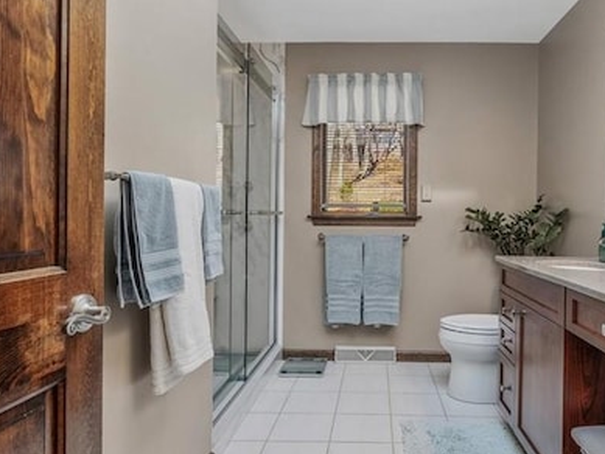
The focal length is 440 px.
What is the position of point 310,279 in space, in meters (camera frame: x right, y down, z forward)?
(0.08, 0.38, 3.26)

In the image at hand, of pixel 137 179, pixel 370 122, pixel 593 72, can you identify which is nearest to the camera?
pixel 137 179

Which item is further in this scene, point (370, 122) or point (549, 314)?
point (370, 122)

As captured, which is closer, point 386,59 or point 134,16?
point 134,16

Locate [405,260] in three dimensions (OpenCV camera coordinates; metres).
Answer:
(0.76, 0.24, 3.12)

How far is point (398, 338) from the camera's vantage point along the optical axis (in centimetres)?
314

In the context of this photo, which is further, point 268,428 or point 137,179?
point 268,428

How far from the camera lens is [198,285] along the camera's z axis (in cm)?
144

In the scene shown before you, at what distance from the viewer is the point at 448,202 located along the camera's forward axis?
10.0 feet

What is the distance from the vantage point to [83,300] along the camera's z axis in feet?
3.00

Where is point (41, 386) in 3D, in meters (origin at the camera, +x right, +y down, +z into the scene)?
(-0.44, 0.27, 0.83)

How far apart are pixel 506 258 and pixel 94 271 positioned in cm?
182

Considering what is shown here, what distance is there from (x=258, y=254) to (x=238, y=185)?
1.88 feet

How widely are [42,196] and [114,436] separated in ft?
2.36

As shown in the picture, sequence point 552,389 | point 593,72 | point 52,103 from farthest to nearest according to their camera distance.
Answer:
point 593,72, point 552,389, point 52,103

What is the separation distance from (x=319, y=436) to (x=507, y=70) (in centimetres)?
267

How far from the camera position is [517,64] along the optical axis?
2.94 meters

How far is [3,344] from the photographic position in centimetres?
75

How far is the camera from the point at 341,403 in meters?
2.51

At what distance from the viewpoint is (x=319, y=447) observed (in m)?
2.05

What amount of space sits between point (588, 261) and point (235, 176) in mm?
1958

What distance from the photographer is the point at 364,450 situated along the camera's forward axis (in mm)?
1988

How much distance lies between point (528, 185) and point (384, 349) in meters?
1.57
